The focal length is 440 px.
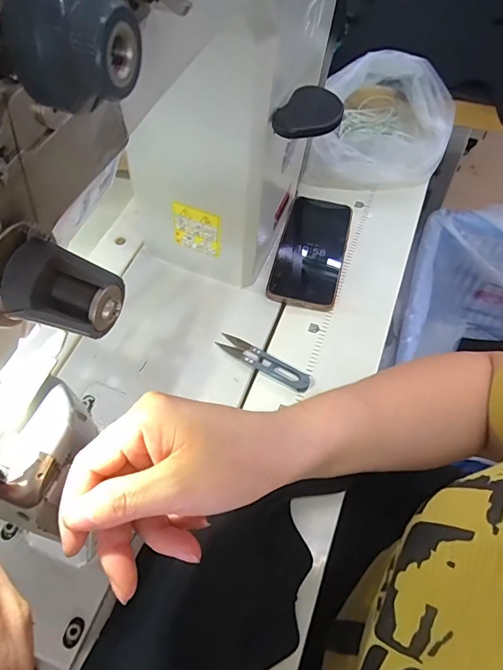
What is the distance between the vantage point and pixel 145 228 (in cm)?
46.0

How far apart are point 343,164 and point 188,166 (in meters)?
0.259

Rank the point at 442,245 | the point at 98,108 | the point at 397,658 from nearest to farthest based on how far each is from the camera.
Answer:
1. the point at 98,108
2. the point at 397,658
3. the point at 442,245

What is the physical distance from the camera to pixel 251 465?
0.216m

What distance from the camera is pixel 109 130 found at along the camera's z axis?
0.451 feet

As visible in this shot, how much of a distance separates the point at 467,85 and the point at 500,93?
4.8cm

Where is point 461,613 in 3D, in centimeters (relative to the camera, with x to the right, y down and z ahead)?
(9.5, 12.6, 19.7)

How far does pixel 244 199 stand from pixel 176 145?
7.0cm

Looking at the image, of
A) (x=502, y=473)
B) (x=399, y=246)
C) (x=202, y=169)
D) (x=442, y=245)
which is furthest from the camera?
(x=442, y=245)

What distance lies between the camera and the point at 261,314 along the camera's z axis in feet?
1.549

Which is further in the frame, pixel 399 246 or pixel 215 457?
pixel 399 246

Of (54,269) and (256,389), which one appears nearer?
(54,269)

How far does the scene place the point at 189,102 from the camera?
31.6 cm

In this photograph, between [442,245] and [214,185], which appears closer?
[214,185]

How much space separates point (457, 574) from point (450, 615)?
0.060 feet

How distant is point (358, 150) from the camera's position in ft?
1.772

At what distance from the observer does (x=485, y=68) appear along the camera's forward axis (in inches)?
23.10

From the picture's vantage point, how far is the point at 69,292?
11.2 centimetres

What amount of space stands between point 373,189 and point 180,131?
0.311 metres

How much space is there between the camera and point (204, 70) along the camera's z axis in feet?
0.956

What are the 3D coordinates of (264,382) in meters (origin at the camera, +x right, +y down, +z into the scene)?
(0.013, 0.048, 0.439)

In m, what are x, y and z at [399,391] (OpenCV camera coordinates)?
(0.101, 0.038, 0.298)

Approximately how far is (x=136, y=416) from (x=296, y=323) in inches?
11.13
